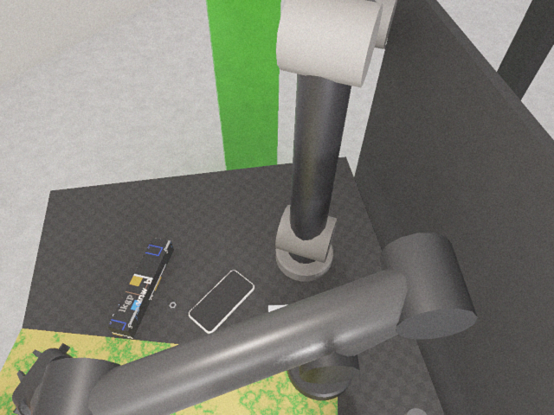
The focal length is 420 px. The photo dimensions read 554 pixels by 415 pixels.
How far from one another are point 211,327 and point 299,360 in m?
0.382

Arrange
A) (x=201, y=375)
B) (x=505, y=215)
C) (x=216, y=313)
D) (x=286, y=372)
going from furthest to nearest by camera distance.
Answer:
(x=216, y=313)
(x=286, y=372)
(x=505, y=215)
(x=201, y=375)

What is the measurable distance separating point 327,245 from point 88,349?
0.523 meters

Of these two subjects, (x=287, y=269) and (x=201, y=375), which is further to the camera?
(x=287, y=269)

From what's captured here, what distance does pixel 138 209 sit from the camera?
3.463 feet

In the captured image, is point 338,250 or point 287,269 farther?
point 338,250

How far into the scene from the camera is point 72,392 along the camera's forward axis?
1.625ft

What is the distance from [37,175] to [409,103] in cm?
218.9

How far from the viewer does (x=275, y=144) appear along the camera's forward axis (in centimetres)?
191.5

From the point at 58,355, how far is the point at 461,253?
675 millimetres

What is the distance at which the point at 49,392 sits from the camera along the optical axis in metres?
0.499

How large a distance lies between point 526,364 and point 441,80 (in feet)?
1.538

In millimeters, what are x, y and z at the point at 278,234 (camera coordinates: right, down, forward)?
(3, 56, 864)

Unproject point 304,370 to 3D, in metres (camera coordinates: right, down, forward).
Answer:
(0.044, 0.264, 0.674)

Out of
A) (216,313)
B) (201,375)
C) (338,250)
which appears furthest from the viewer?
(338,250)

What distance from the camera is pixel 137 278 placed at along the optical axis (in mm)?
892

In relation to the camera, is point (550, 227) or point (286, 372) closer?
point (550, 227)

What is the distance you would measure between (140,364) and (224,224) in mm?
536

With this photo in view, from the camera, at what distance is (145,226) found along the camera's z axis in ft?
3.362

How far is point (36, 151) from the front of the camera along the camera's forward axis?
2.451m

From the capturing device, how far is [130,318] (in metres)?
0.837

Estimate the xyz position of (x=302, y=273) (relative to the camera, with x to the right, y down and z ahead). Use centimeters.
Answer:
(5.6, 14.5, 91.3)

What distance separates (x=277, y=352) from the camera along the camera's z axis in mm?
511
